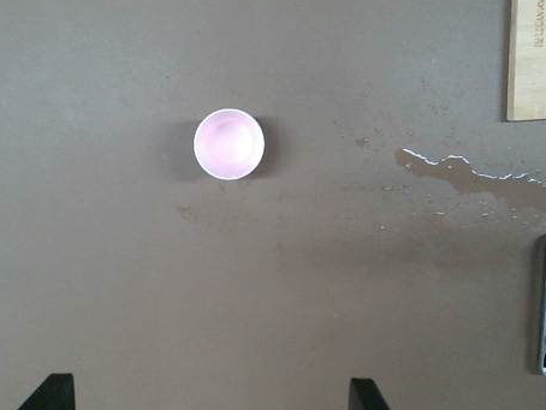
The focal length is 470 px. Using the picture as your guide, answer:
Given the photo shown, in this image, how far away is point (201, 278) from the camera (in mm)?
616

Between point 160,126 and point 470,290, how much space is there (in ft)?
1.524

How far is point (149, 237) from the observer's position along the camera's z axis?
0.603 meters

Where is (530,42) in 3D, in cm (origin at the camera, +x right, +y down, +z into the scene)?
(30.8, -19.4, 58.7)

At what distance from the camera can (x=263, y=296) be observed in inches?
24.62

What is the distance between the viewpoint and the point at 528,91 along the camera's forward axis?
1.960 ft

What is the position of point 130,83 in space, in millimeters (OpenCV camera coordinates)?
(-177, -150, 572)

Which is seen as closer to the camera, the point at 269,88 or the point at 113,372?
the point at 269,88

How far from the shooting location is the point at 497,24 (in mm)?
590

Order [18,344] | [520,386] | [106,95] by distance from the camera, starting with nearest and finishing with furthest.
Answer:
1. [106,95]
2. [18,344]
3. [520,386]

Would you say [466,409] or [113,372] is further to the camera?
[466,409]

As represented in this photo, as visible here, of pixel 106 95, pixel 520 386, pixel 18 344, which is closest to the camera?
pixel 106 95

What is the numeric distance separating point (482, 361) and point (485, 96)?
1.178ft

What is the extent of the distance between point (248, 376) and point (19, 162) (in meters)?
0.418

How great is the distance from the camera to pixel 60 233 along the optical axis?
1.950 feet

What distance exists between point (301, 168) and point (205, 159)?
0.126 metres

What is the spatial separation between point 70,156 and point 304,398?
1.504ft

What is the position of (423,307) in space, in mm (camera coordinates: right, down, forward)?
(204, 140, 641)

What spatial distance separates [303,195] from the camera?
1.993 ft

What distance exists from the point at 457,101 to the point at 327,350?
0.366 meters

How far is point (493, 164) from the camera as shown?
616mm

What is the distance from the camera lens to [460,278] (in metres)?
0.638

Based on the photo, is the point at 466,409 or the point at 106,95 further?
the point at 466,409
